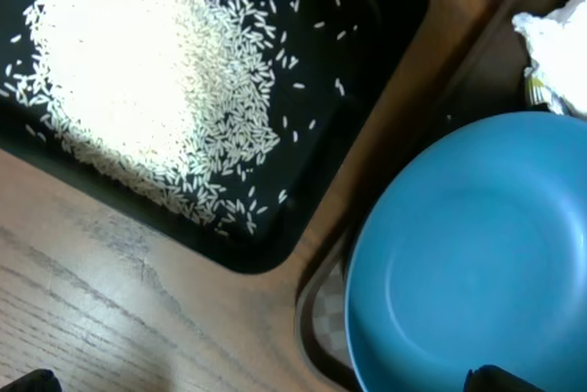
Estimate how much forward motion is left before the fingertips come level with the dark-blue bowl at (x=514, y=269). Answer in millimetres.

Around 175 millimetres

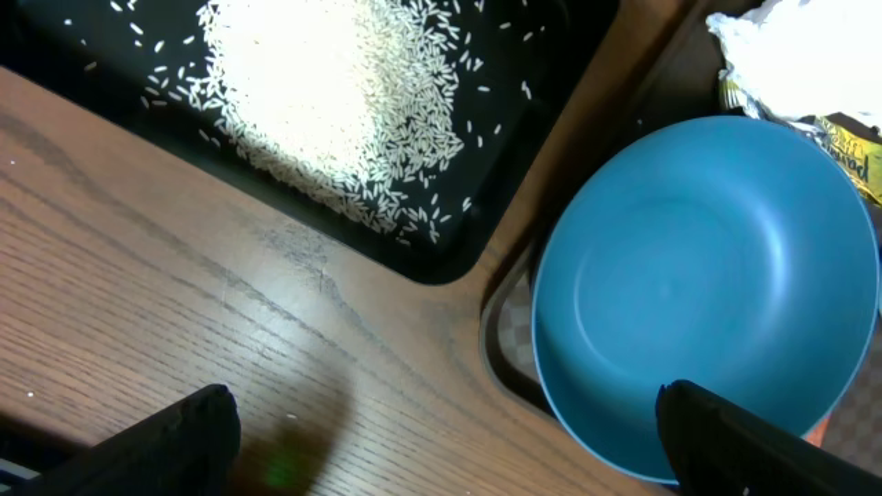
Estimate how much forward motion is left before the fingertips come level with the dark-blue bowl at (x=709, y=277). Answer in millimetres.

Around 178 millimetres

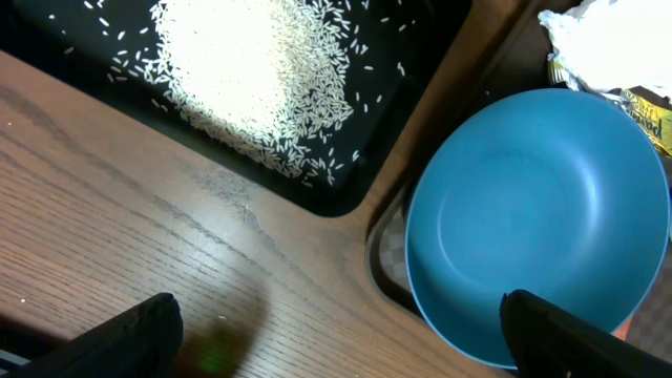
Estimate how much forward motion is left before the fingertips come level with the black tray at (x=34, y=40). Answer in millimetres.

Around 171 millimetres

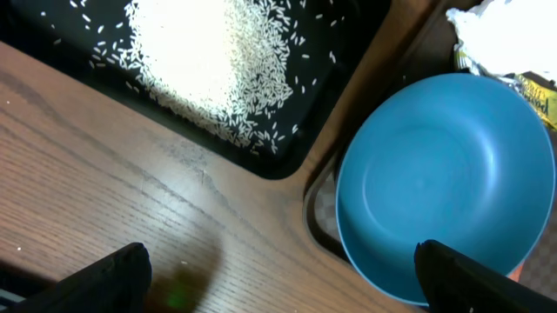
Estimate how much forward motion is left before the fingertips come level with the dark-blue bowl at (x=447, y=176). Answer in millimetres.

Around 175 millimetres

